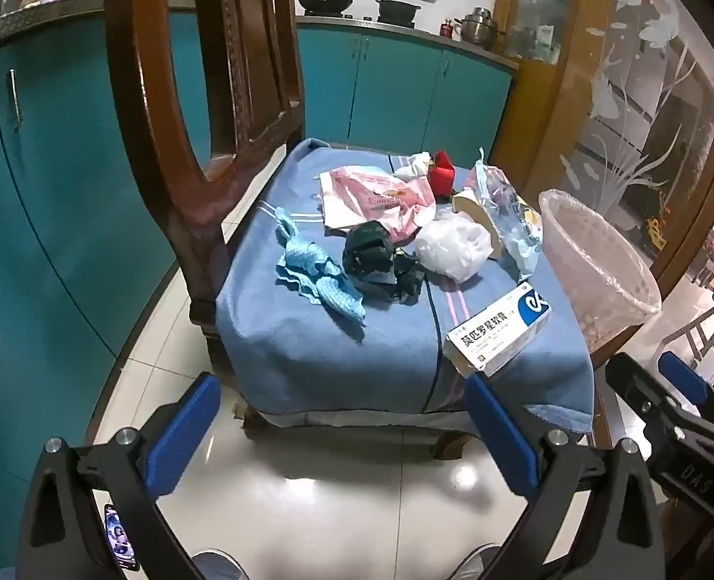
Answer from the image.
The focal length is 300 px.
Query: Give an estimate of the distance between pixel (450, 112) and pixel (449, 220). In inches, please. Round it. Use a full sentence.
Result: Going straight from pixel (450, 112) to pixel (449, 220) covers 58 in.
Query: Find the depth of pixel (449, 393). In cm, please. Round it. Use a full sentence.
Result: Measured from the camera, pixel (449, 393) is 26 cm away.
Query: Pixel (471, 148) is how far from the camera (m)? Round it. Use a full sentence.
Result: Pixel (471, 148) lies at roughly 1.50 m from the camera.
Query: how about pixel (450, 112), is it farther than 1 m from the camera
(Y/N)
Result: Y
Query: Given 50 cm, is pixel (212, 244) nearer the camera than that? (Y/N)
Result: Y
